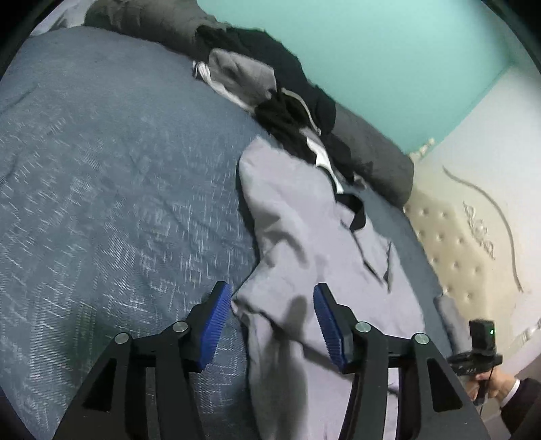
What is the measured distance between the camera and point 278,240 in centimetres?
18.8

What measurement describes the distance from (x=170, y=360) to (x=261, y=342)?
0.086m

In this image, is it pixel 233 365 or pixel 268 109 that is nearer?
pixel 233 365

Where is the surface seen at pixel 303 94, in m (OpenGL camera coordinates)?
(0.098, 0.399, -0.520)

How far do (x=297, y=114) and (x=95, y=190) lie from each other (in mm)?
505

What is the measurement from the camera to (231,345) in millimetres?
123

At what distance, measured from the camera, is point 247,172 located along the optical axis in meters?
0.231

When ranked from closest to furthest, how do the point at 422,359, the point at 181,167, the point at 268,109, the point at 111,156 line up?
the point at 422,359 < the point at 111,156 < the point at 181,167 < the point at 268,109

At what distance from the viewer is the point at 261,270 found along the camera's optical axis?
16.5 cm

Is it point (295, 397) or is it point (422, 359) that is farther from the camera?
point (295, 397)

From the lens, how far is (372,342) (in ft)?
0.211

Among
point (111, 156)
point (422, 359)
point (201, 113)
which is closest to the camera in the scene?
point (422, 359)

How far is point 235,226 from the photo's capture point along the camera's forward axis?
0.195m

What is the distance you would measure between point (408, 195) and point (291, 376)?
124.9 centimetres

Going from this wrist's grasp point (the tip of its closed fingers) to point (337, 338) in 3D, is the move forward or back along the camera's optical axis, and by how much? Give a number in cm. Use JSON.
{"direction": "back", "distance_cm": 5.7}

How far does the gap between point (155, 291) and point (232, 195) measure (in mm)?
137

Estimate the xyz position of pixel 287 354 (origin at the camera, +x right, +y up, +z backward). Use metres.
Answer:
(0.012, -0.087, -0.126)

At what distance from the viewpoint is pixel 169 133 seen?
21.1 cm

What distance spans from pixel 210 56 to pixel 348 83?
73.6cm

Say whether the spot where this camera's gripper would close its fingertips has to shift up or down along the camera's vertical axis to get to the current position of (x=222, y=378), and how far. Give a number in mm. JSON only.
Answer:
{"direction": "down", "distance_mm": 59}

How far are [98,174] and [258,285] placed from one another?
0.159m

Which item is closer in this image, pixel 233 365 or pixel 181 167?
pixel 233 365

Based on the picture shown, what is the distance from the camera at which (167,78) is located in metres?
0.305

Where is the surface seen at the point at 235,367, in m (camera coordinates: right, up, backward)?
(-0.023, -0.091, -0.114)

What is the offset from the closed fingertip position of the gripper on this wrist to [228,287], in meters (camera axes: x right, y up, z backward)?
(-0.024, 0.001, 0.014)

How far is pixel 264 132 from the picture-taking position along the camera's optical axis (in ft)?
1.383

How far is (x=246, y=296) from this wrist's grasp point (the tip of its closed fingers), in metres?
0.025
